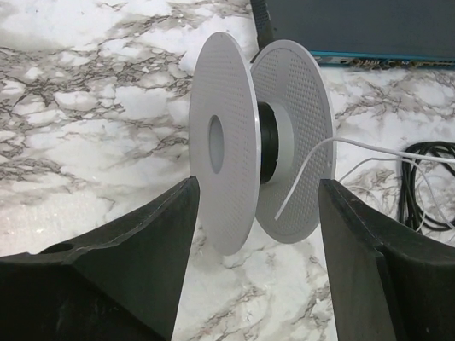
how much do we shift the wrist sideways to center the fingers on the marble
(A) left 0.193 m
(B) right 0.193 m
A
Along the direction of approach, how far does the marble lie ahead of the tips?
(A) 0.174 m
(B) 0.290 m
B
